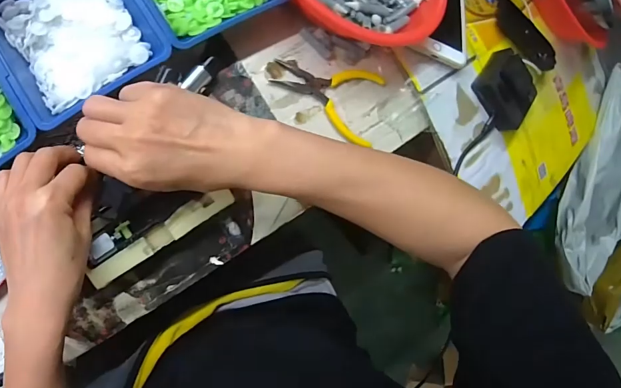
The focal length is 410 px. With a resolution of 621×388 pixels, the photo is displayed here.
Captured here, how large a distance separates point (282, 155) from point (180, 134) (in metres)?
0.07

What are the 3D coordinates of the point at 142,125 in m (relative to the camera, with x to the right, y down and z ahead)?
(-0.102, -0.044, 0.235)

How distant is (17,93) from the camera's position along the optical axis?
0.803ft

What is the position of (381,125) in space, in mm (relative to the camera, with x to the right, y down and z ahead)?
(76, -71, 421)

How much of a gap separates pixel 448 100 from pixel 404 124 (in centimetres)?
6.8

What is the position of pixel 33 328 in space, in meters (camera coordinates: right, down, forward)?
(-0.176, 0.087, 0.209)

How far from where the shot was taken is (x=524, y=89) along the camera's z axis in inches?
17.35

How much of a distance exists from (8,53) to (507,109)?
51.1 cm

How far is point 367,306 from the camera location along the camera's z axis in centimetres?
103.9

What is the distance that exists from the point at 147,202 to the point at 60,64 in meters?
0.14

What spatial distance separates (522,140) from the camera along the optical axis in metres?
0.50

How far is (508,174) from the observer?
0.49 metres

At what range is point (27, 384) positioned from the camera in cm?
20.4

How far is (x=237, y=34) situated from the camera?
1.170ft

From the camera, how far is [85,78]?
27.6cm

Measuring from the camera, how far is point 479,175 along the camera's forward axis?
464mm
